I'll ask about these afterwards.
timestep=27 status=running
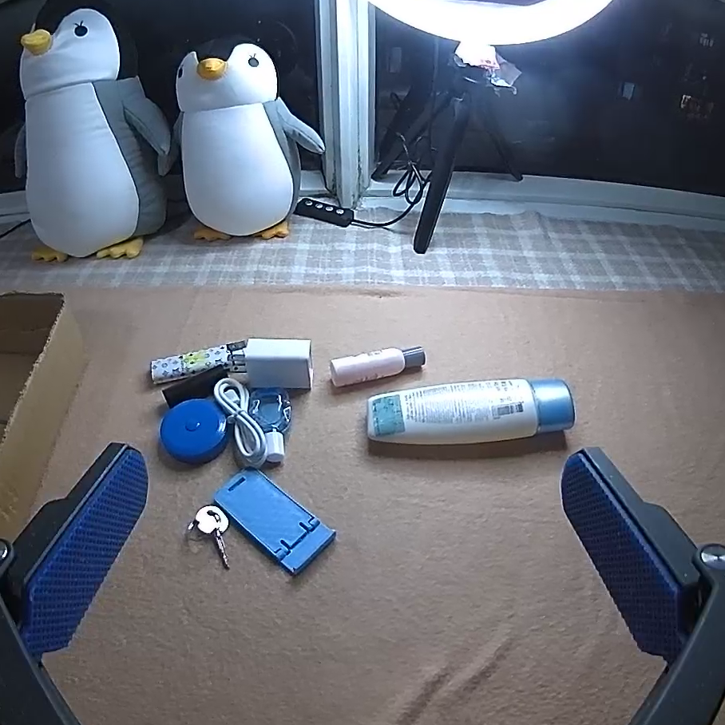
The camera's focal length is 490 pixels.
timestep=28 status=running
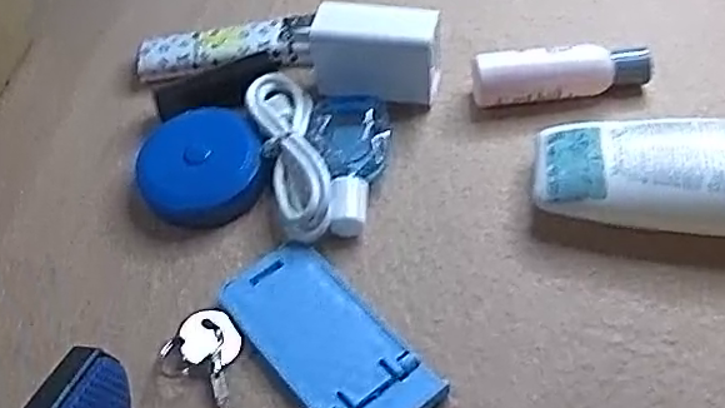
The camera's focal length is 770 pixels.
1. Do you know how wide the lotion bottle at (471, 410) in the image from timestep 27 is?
Best guess: 44 millimetres.
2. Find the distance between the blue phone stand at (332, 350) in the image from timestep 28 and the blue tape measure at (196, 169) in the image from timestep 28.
Roughly 86 millimetres.
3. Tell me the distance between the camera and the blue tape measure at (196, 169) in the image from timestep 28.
About 270 millimetres from the camera.
